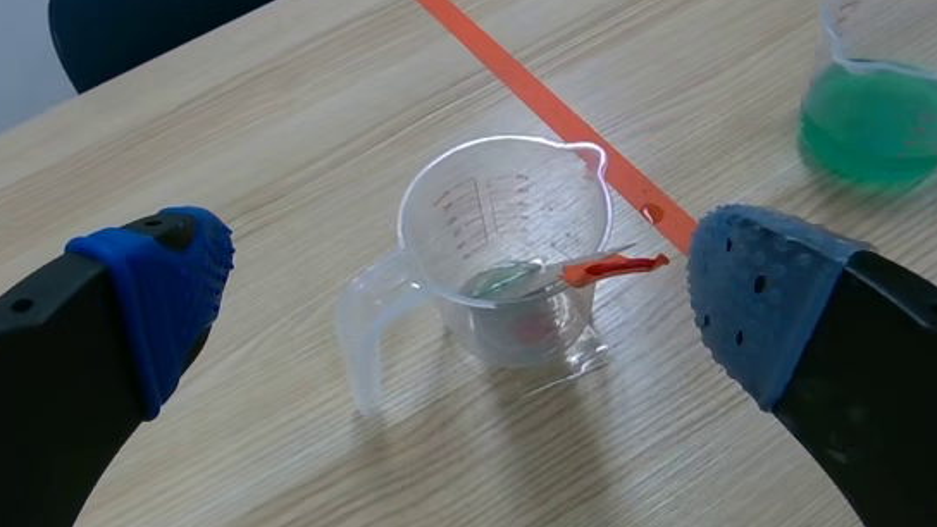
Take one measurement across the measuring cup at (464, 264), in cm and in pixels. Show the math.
Actual span ≈ 11.9 cm
Edges: (342, 299), (610, 223)
Apparent span = sqrt((610 - 342)^2 + (299 - 223)^2) = 279 px
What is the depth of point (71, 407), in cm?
8.5
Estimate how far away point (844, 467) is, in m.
0.09
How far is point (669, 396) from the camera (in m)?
0.32
